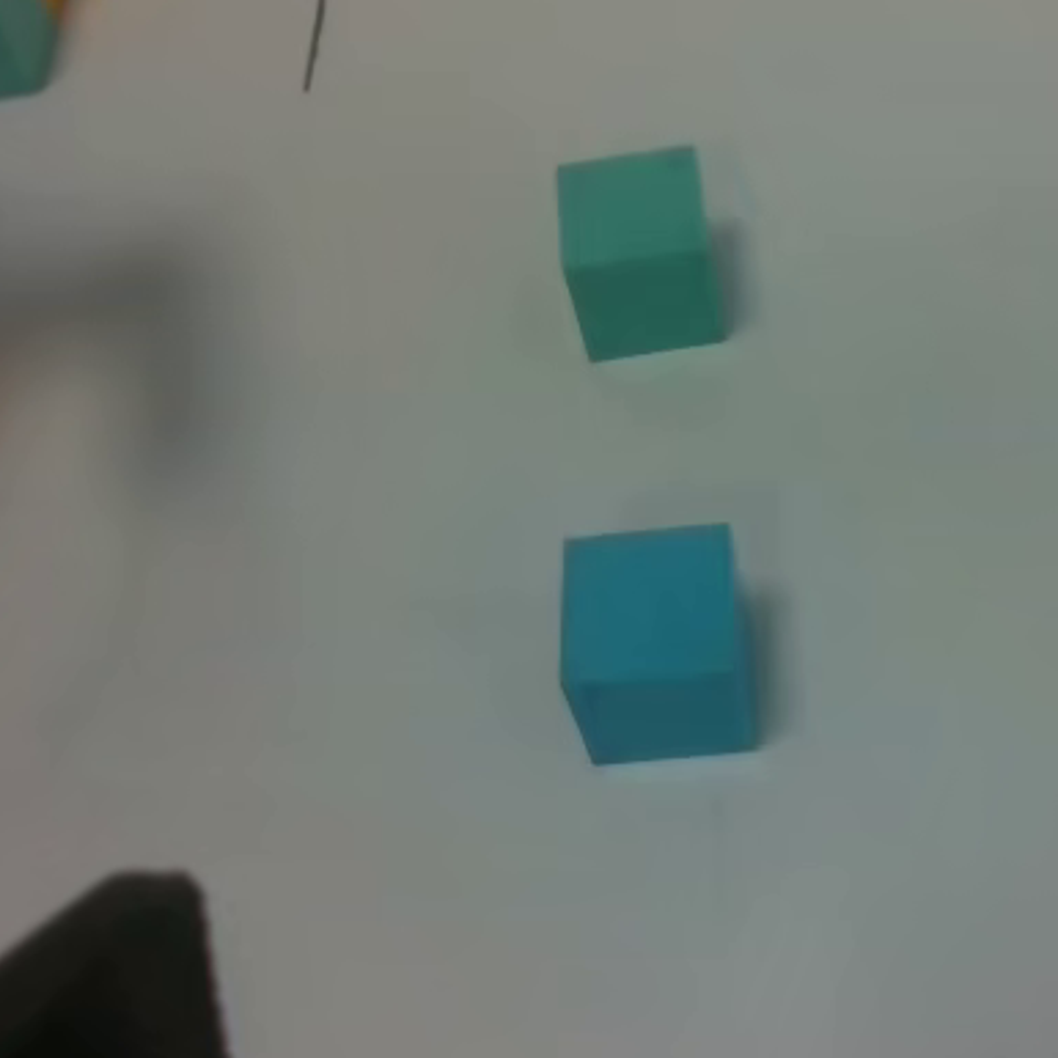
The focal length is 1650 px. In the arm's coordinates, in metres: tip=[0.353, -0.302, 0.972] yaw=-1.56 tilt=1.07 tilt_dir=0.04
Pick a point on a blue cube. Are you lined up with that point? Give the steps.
Blue cube: pixel (658, 647)
Where the gripper would land if it went straight down: below the image
Gap right in the image ≈ -0.028 m
Gap up in the image ≈ 0.161 m
Image right, in the arm's axes = (cos(yaw), sin(yaw)) = (cos(-1.56), sin(-1.56)) = (0.011, -1.000)
Image up, in the arm's axes = (-sin(yaw), cos(yaw)) = (1.000, 0.011)
Move = gap right × image right + gap up × image up = -0.028 × (0.011, -1.000) + 0.161 × (1.000, 0.011) = (0.161, 0.030) m
Target = tip + move = (0.353, -0.302) + (0.161, 0.030) = (0.514, -0.272) m
Distance to move = √(0.161² + 0.030²) = 0.164 m
Lined up (within 0.02 m)? 0.164 ≥ 0.02, so no
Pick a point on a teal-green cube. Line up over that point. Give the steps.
Teal-green cube: pixel (638, 256)
Where the gripper would land if it went straight down: below the image
Gap right in the image ≈ -0.037 m
Gap up in the image ≈ 0.293 m
Image right, in the arm's axes = (cos(yaw), sin(yaw)) = (cos(-1.56), sin(-1.56)) = (0.011, -1.000)
Image up, in the arm's axes = (-sin(yaw), cos(yaw)) = (1.000, 0.011)
Move = gap right × image right + gap up × image up = -0.037 × (0.011, -1.000) + 0.293 × (1.000, 0.011) = (0.293, 0.040) m
Target = tip + move = (0.353, -0.302) + (0.293, 0.040) = (0.646, -0.262) m
Distance to move = √(0.293² + 0.040²) = 0.296 m
Lined up to begin with (within 0.02 m)? 0.296 ≥ 0.02, so no
